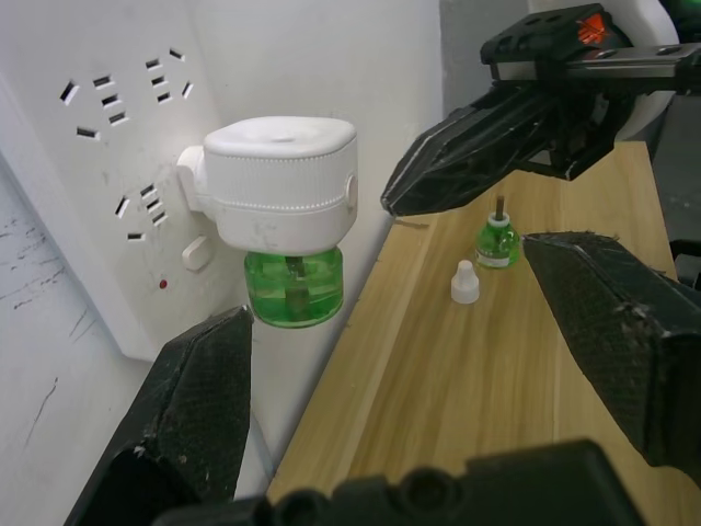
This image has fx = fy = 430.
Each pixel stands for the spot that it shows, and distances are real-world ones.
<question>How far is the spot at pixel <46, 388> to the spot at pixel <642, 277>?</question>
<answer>approx. 21.0 cm</answer>
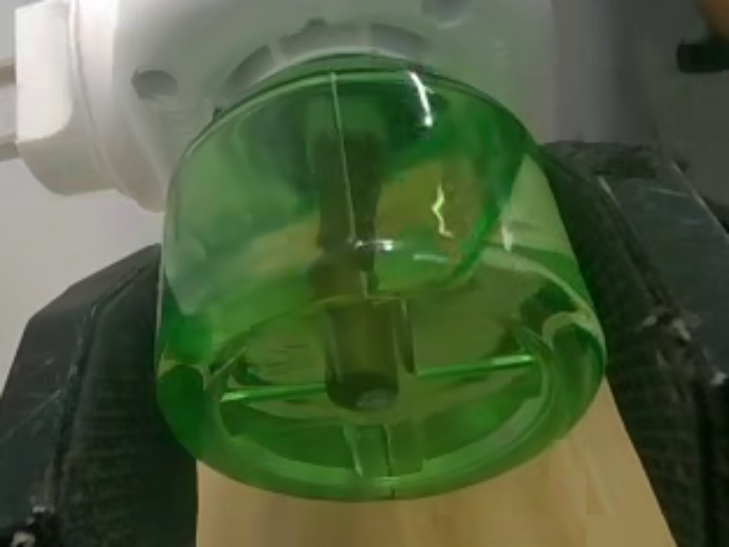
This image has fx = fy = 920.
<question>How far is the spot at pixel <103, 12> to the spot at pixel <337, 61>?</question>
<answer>approx. 3.9 cm</answer>
